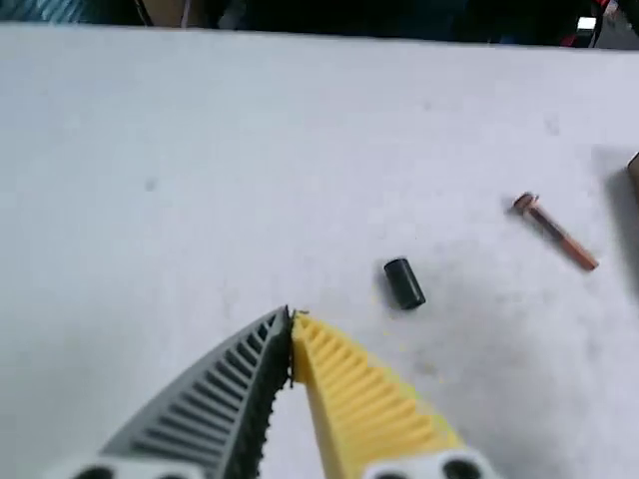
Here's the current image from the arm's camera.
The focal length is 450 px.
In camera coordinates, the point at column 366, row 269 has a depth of 0.325 m.
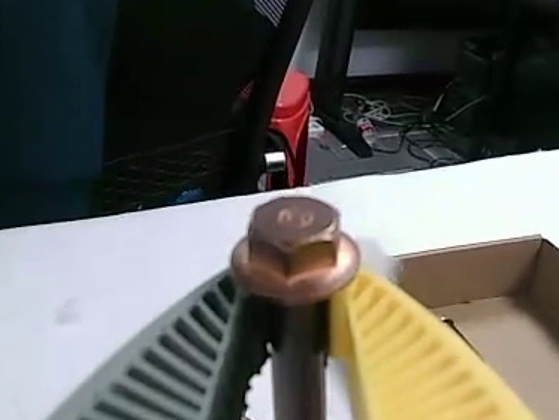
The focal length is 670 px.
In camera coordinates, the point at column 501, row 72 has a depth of 2.103 m.
